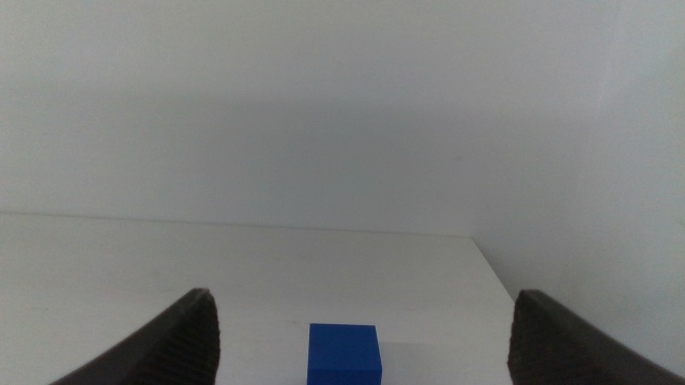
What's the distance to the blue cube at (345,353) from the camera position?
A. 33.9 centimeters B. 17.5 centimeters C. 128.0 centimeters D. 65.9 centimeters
A
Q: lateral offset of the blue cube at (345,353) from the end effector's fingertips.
Left: 0.5 centimeters
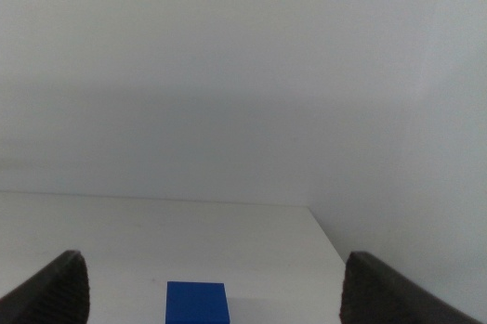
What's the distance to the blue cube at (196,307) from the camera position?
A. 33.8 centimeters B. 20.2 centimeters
A
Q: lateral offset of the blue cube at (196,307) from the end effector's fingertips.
Left: 0.7 centimeters
